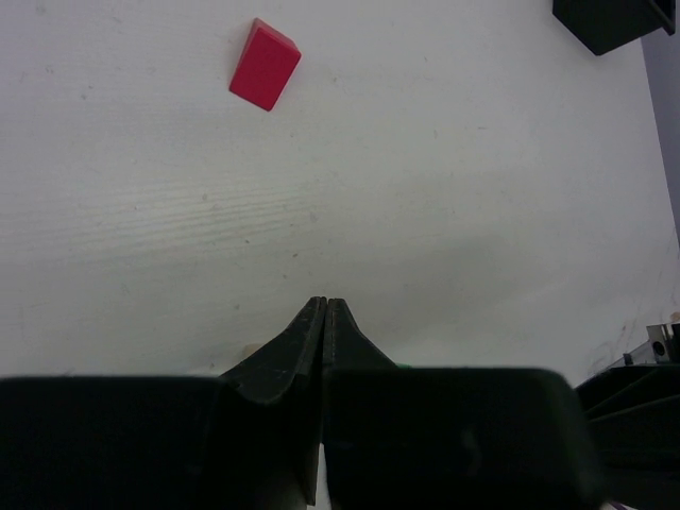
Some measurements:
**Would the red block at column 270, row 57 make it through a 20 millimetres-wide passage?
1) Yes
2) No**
2)

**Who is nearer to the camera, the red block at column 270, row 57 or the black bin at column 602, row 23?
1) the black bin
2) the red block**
2)

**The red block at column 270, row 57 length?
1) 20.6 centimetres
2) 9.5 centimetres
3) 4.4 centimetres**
3)

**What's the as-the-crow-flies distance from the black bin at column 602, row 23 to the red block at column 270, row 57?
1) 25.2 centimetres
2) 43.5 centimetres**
2)

